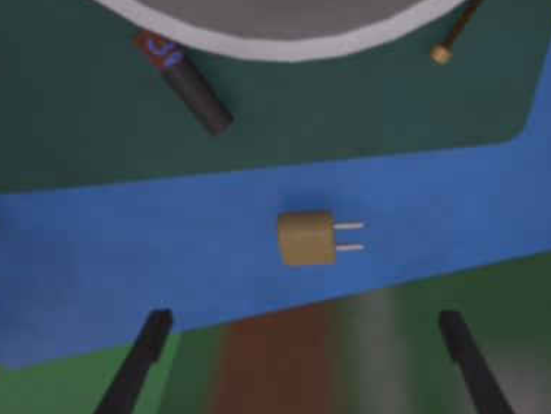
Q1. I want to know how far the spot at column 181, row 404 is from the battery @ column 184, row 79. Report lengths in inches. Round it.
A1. 22 inches

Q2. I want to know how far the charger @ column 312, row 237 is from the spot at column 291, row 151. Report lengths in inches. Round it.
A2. 2 inches

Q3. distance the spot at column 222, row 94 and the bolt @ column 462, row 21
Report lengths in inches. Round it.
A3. 4 inches

